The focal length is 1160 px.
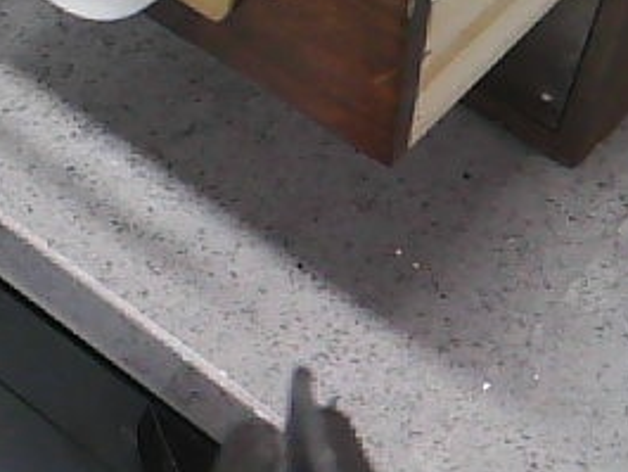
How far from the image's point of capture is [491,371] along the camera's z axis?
0.43 meters

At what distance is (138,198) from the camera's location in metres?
0.46

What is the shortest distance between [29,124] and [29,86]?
0.072 feet

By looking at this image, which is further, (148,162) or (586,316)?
(148,162)

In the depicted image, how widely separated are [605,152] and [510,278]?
0.271ft

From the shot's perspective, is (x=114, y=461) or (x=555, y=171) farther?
(x=114, y=461)

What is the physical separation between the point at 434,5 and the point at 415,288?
166mm

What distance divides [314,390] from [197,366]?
44 mm

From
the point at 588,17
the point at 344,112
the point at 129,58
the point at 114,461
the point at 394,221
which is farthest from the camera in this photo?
the point at 114,461

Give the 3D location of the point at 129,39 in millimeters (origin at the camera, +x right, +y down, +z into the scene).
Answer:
(-83, -88, 518)

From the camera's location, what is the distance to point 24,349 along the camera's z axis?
57.7 cm

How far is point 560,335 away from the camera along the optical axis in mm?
437

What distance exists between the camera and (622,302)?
0.45 m

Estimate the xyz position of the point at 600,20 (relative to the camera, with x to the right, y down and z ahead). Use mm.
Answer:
(105, -79, 429)

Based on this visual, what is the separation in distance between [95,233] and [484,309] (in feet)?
0.50

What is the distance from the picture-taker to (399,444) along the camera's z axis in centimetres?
40.6

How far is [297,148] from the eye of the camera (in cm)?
48.5

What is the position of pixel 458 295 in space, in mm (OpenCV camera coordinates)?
(55, 22, 445)

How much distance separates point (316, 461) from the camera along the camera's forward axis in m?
0.10

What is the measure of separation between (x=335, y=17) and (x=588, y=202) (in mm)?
200

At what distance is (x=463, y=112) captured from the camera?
503 millimetres

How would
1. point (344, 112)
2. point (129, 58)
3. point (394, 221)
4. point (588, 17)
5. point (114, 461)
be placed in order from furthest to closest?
point (114, 461), point (129, 58), point (394, 221), point (588, 17), point (344, 112)
